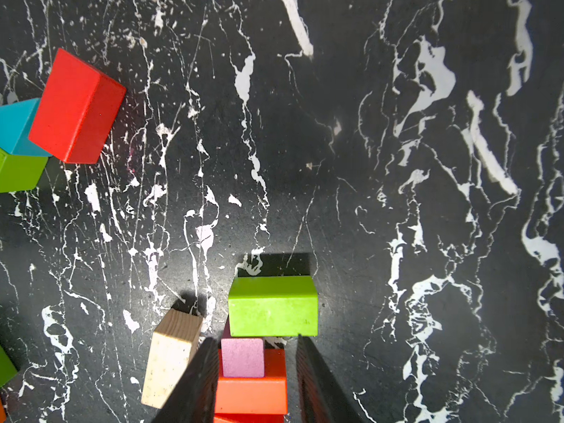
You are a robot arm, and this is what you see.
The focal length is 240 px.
depth difference (point 458,404 farther than the green bar at 272,306):
0.05 meters
spatial distance point 489,46 to the orange bar at 251,393:
0.27 meters
Distance (the green bar at 272,306, the plain-wood bar at 171,359):
0.08 meters
estimated depth of the purple cube at 243,357:
0.16 meters
camera-to-plain-wood bar at 171,359 distance:
0.16 meters
camera range to the orange bar at 251,393:
0.17 meters
point 59,324 camera distance:
0.19 meters
sensor-to-point 439,143 distance:
0.18 meters
